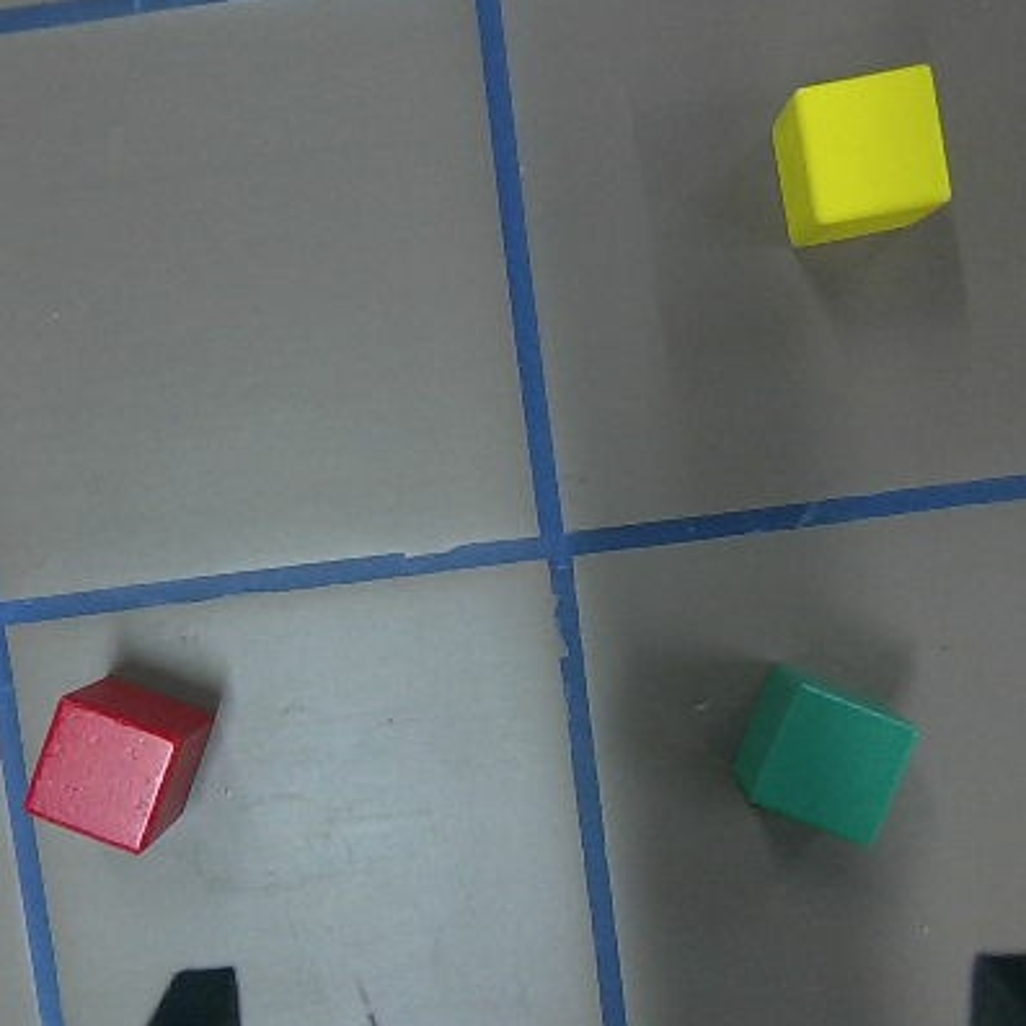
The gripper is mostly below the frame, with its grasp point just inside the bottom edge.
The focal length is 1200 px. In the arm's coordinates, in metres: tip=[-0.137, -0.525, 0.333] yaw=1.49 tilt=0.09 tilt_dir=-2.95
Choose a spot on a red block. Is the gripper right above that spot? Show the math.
Red block: at (115, 774)
Spot straight below the gripper: (559, 672)
Gap right in the picture ≈ -0.169 m
Gap up in the picture ≈ -0.030 m
Picture right, in the arm's axes = (cos(yaw), sin(yaw)) = (cos(1.49), sin(1.49)) = (0.081, 0.997)
Picture up, in the arm's axes = (-sin(yaw), cos(yaw)) = (-0.997, 0.081)
Move = gap right · picture right + gap up · picture up = -0.169 · (0.081, 0.997) + (-0.030) · (-0.997, 0.081) = (0.016, -0.171) m
Goal = tip + move = (-0.137, -0.525) + (0.016, -0.171) = (-0.121, -0.696) m
Distance to move = √(0.016² + (-0.171)²) = 0.172 m
Lined up (within 0.02 m)? 0.172 ≥ 0.02, so no
